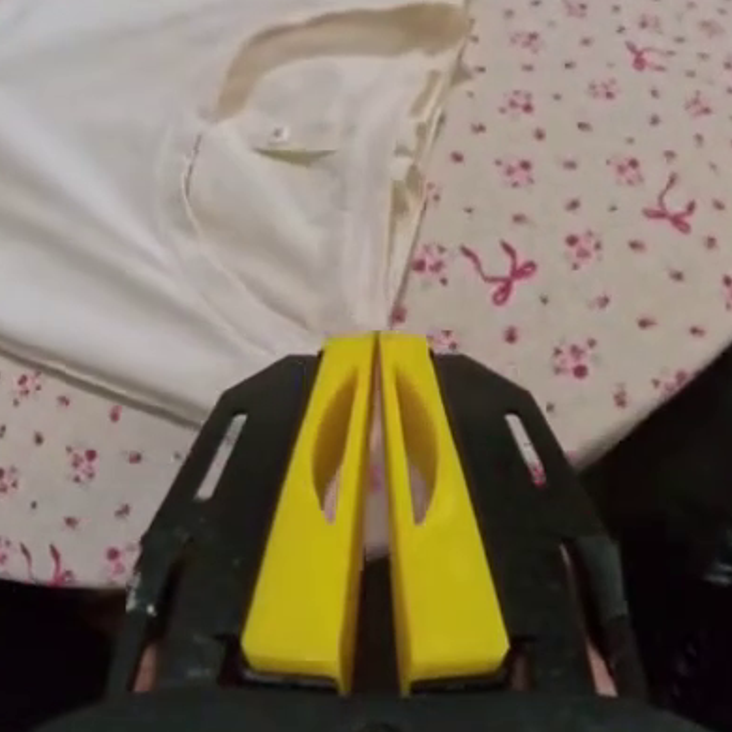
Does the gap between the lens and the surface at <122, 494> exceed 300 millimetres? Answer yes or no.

No.

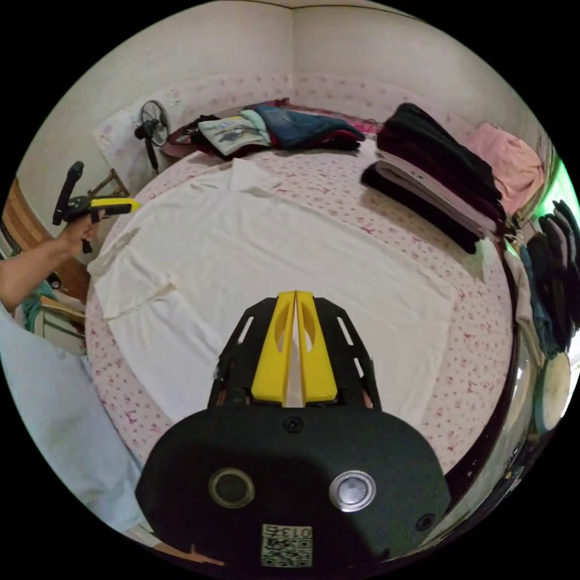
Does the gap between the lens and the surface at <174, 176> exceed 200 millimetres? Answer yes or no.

Yes.

